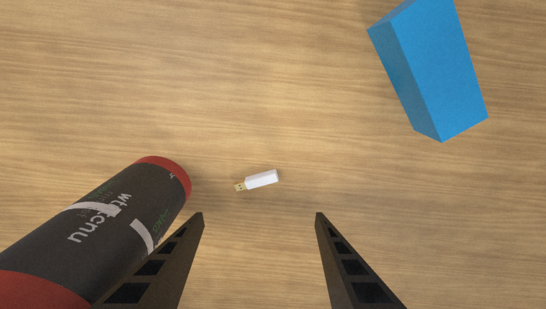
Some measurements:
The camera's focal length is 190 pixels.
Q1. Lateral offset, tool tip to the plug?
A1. left 0.004 m

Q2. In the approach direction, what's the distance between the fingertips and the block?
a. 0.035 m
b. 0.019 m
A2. b.

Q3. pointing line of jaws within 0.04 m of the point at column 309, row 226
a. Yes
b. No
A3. b.

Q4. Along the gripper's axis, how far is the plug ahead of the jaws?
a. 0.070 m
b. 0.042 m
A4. b.

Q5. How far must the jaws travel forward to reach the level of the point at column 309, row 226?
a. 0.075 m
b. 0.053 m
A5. b.

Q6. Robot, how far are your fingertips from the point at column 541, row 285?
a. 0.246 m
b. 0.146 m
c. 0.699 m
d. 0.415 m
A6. d.

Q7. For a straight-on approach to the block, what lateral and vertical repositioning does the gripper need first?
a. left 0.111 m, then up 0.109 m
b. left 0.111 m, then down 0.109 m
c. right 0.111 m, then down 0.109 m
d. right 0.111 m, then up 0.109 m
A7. d.

